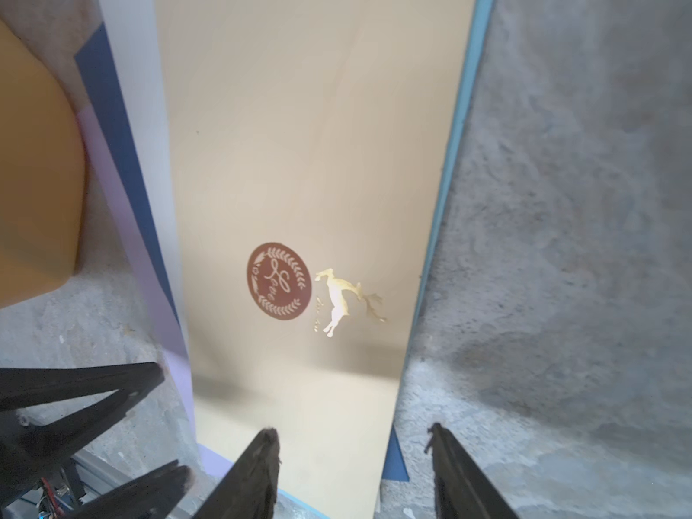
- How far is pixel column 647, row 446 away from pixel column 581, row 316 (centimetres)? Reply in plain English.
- The Euclidean distance from pixel column 647, row 446 to pixel column 581, row 316 measures 4.4 centimetres.
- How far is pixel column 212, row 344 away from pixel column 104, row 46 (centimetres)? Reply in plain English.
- The Euclidean distance from pixel column 212, row 344 to pixel column 104, row 46 measures 14.6 centimetres.
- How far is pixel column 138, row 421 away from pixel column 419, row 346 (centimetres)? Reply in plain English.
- The Euclidean distance from pixel column 138, row 421 to pixel column 419, row 346 measures 25.0 centimetres.
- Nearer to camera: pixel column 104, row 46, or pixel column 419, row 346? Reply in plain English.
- Comparing pixel column 104, row 46 with pixel column 419, row 346, the nearer to the camera is pixel column 419, row 346.
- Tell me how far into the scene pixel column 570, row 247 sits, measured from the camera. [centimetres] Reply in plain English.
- From where the picture was taken, pixel column 570, row 247 is about 8.3 centimetres away.
